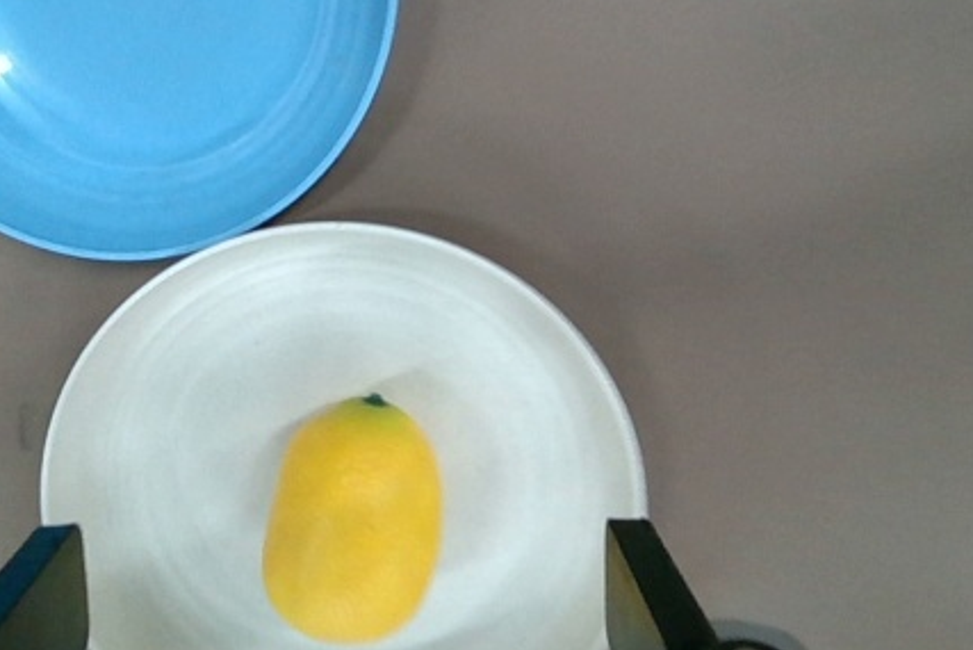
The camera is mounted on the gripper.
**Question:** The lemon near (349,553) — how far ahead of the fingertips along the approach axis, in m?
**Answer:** 0.115 meters.

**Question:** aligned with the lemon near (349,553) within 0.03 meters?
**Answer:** No.

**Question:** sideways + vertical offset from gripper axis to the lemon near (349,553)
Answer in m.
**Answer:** Left 0.006 meters, down 0.063 meters.

